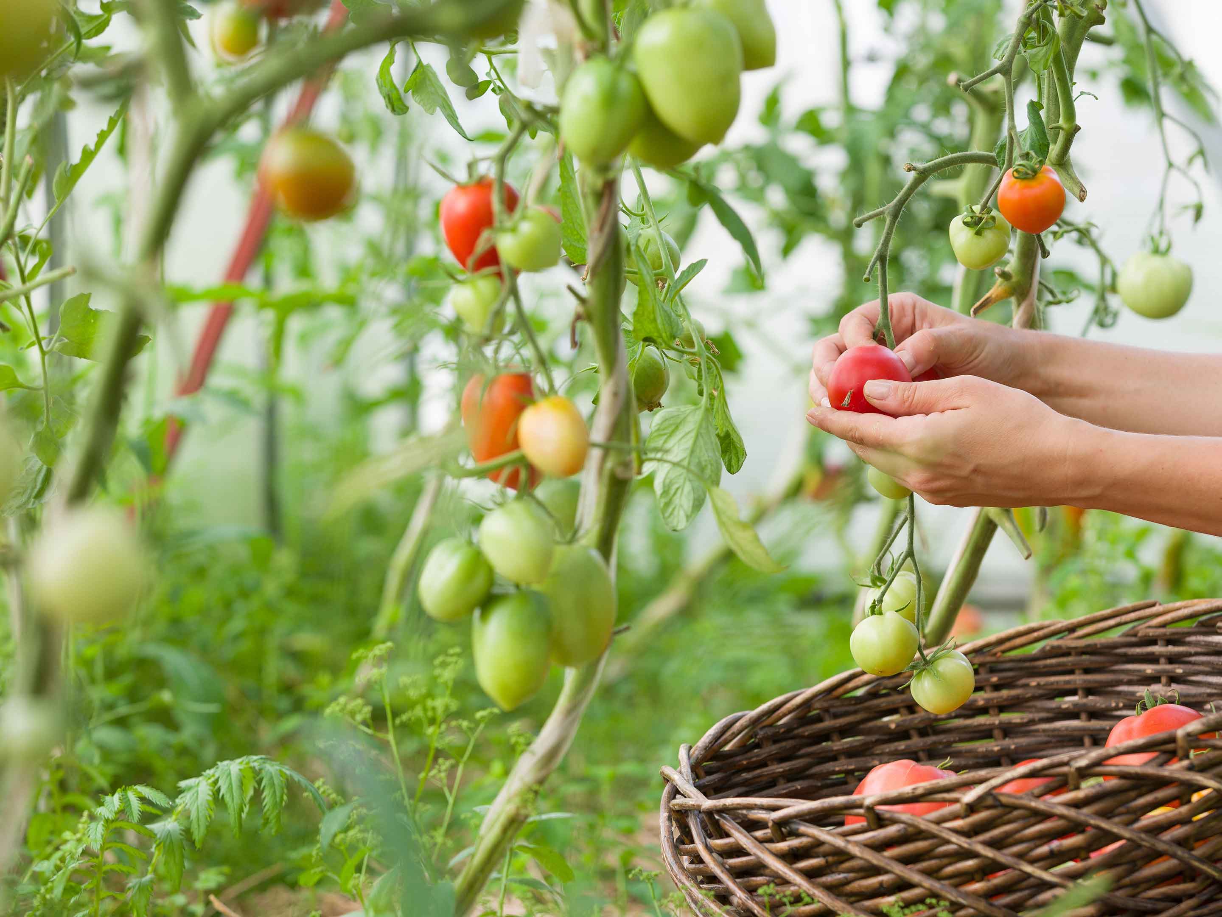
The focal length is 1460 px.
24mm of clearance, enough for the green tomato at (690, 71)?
no

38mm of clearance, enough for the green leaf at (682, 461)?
no

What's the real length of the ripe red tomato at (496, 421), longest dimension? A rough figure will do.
57mm

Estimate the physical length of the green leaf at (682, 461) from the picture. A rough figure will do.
82mm

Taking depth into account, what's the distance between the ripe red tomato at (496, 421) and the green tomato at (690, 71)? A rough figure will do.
214mm

